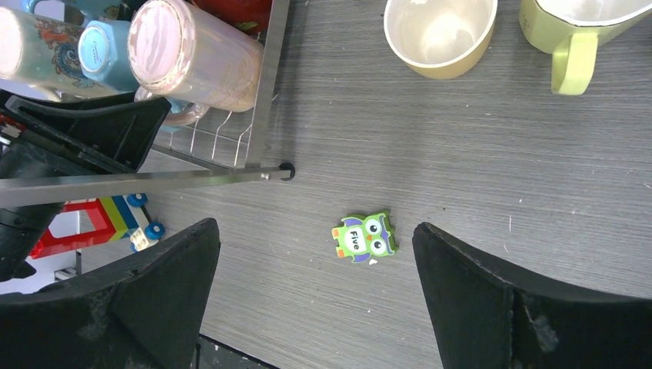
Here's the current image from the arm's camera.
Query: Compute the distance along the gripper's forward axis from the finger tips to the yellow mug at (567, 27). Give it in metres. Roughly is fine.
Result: approx. 0.13 m
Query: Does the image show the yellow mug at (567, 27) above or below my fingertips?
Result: above
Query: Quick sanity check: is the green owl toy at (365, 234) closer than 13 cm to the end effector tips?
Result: nope
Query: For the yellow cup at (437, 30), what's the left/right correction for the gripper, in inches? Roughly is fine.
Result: right by 5 in
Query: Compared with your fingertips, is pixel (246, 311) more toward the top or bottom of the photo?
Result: bottom
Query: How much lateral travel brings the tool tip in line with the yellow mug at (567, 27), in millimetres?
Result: right by 163 mm
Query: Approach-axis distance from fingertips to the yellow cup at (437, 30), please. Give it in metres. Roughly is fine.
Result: approx. 0.26 m
